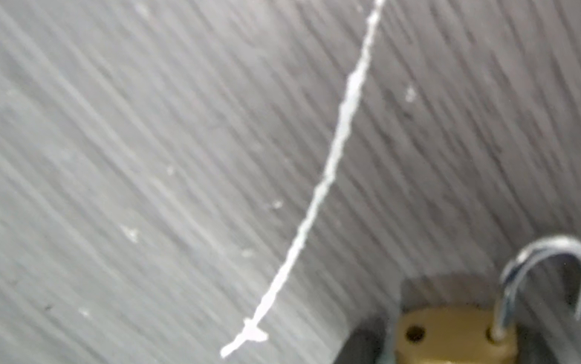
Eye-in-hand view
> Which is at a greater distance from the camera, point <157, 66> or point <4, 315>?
point <4, 315>
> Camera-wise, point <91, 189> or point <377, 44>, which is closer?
point <377, 44>
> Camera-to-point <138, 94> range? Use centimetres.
8 cm
